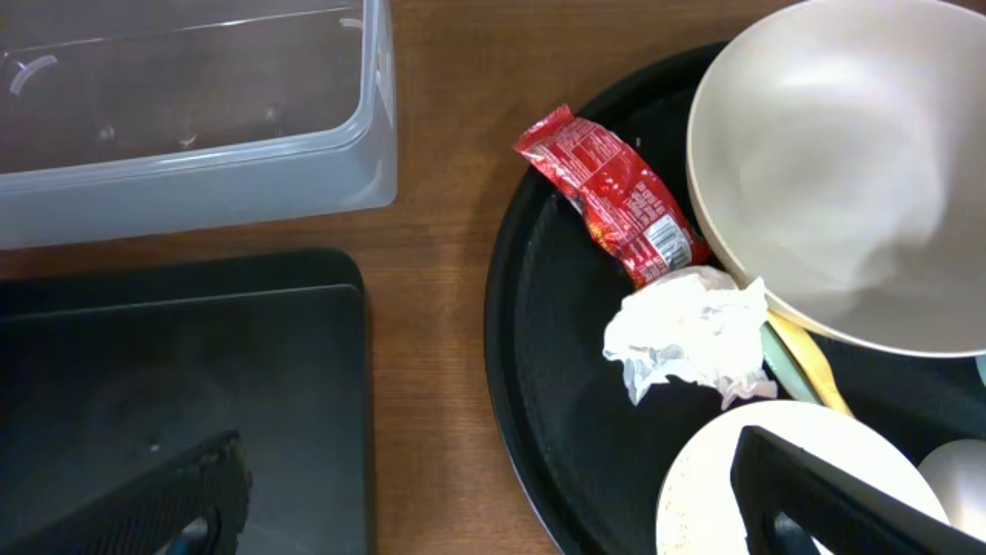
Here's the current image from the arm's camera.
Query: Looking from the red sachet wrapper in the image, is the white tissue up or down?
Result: down
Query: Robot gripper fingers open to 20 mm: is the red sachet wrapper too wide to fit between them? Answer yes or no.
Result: yes
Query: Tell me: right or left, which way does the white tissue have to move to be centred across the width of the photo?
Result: left
